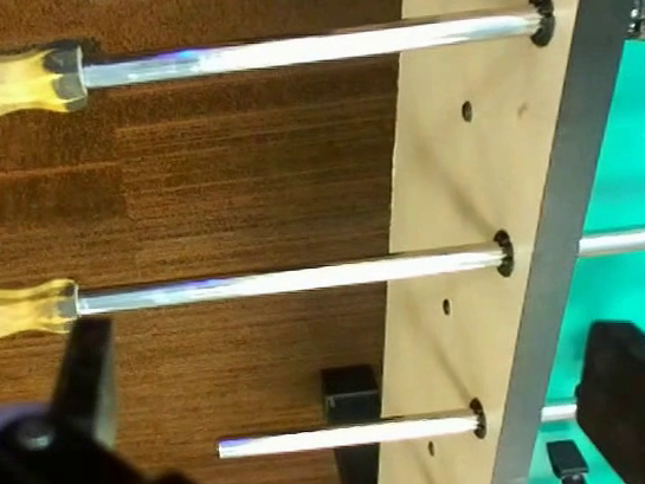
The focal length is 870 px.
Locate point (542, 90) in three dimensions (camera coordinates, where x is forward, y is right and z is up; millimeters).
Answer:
(474, 111, 78)

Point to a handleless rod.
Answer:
[343, 438]

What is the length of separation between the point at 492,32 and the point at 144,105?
937mm

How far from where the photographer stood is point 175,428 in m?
1.729

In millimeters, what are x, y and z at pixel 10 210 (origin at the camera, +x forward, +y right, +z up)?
(1385, -518, 54)

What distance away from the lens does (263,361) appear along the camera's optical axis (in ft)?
5.451

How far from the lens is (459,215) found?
63.8 cm

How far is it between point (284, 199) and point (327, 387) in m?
0.421

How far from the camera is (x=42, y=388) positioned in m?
1.640

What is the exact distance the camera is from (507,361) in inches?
22.66

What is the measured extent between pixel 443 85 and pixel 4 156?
90.9cm

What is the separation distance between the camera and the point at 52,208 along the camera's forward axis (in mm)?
1401

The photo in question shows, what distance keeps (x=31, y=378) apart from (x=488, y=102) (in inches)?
51.25

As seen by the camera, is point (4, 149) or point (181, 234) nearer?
point (4, 149)

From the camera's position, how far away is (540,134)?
1.589 feet

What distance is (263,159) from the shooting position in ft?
4.661

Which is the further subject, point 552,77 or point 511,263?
point 511,263
